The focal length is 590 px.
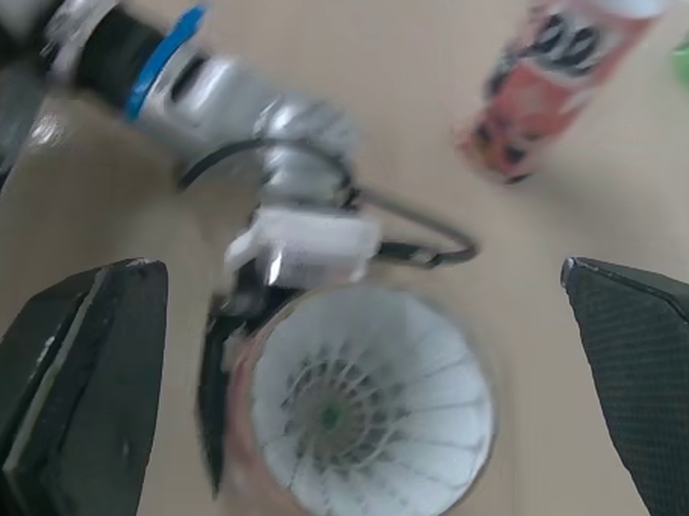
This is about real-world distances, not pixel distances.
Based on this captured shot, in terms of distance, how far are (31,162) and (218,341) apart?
16.9 centimetres

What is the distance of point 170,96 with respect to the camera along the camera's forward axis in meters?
0.286

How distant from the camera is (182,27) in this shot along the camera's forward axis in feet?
0.959

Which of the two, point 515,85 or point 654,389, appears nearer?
point 654,389

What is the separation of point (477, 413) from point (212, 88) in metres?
0.192

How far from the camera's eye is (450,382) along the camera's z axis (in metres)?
0.225

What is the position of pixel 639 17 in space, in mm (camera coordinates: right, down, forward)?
(162, -133, 323)

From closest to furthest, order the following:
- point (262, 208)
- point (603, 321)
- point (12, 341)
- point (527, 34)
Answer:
point (12, 341), point (603, 321), point (262, 208), point (527, 34)

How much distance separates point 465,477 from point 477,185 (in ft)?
0.881

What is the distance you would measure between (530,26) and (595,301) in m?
0.301

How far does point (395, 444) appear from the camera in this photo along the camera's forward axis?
226 millimetres

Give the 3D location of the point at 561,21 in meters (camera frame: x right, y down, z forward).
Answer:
(0.123, -0.134, 0.332)

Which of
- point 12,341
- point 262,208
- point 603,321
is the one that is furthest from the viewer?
point 262,208

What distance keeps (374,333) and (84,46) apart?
206 mm

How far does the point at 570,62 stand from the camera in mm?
346

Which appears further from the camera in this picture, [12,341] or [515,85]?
[515,85]

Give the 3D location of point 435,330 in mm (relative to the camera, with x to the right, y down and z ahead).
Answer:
(34, 27, 228)

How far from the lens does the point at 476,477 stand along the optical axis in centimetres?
20.2

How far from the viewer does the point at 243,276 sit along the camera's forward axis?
0.851ft

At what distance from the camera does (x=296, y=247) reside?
0.251 m

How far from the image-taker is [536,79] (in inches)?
14.12

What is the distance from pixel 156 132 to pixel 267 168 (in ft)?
0.215
